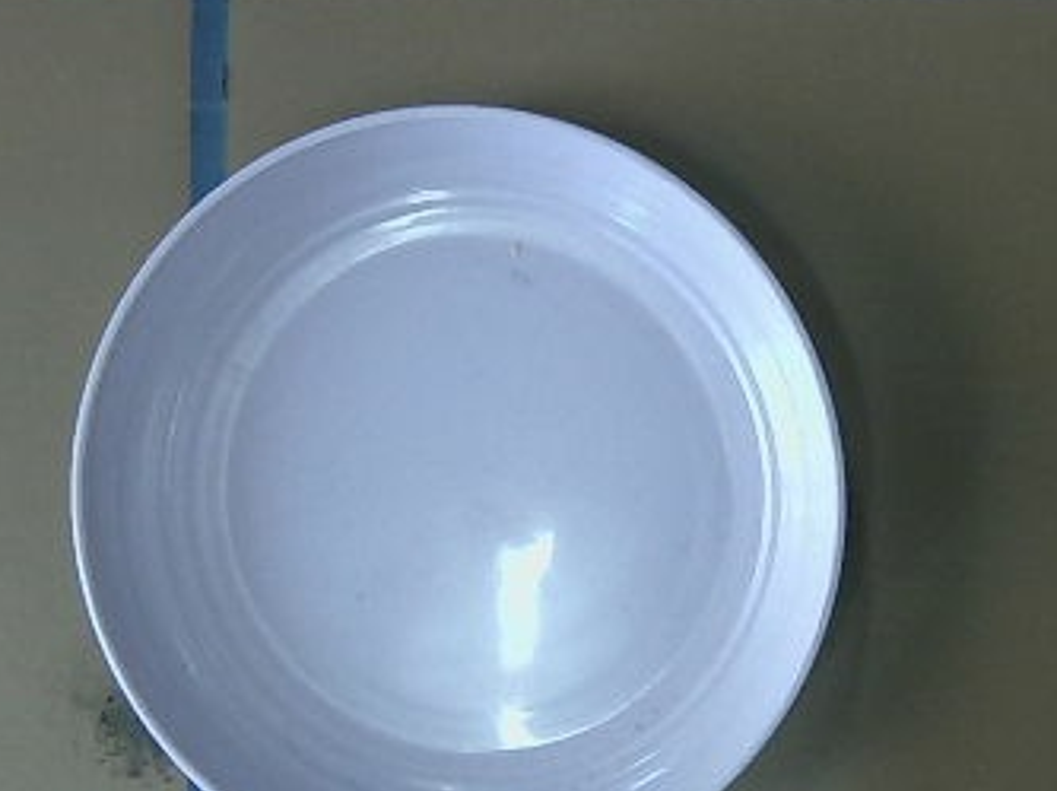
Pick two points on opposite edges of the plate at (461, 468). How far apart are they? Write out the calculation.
Physical size ~ 20.0 cm
Edges: (71, 498), (842, 498)
Size in the image = 842 - 71 = 771 px
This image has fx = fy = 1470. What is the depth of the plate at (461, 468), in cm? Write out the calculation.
Depth = focal length * physical size / size in the image = 1470 * 20.0 / 771 = 38.1 cm
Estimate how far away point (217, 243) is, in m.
0.380
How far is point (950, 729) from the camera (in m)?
0.394
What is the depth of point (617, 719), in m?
0.396
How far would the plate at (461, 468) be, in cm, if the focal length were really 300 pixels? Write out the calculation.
Depth = focal length * physical size / size in the image = 300 * 20.0 / 771 = 7.8 cm
